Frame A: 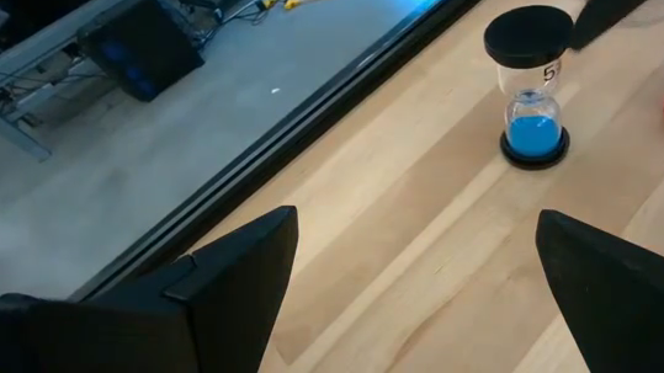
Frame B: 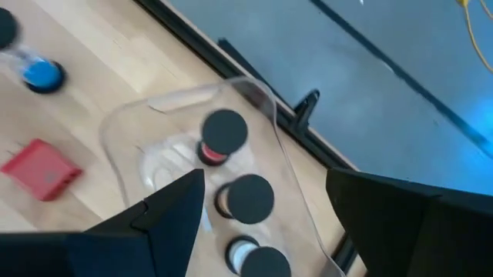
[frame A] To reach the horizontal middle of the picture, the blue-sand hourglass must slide left.
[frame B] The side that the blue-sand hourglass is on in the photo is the left.
